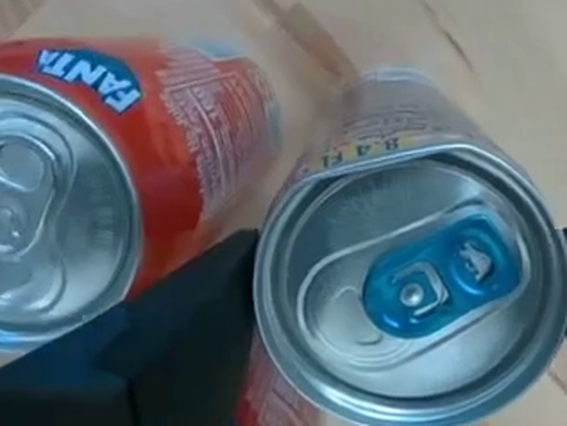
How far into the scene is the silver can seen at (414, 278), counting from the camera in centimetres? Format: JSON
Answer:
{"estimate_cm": 9.4}
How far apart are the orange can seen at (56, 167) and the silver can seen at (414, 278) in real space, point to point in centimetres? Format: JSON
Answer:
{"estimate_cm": 6.6}
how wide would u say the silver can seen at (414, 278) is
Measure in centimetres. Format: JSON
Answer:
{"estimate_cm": 5.3}
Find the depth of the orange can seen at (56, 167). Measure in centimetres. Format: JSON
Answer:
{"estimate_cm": 10.4}
